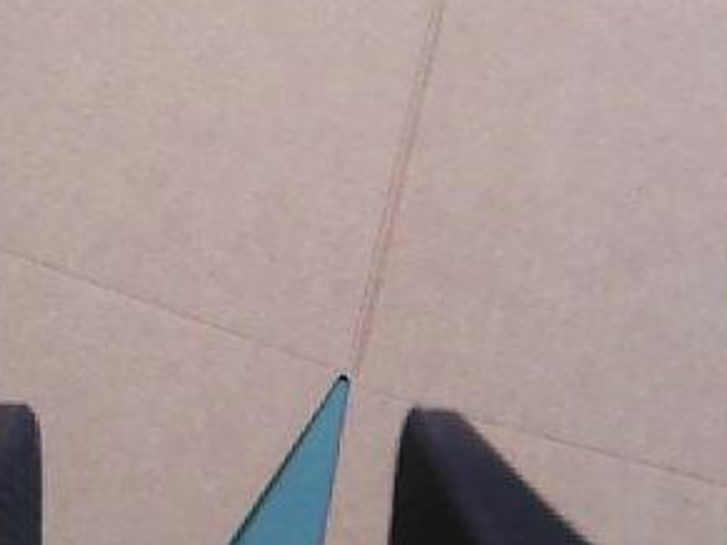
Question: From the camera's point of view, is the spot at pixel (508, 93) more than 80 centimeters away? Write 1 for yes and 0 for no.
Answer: 0

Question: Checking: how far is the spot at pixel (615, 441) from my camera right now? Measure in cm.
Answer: About 32.9 centimeters

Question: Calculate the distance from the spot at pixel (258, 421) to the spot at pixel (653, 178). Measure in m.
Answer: About 0.140 meters

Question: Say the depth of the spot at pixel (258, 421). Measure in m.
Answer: About 0.315 meters

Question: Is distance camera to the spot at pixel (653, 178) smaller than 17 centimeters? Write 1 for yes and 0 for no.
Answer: 0

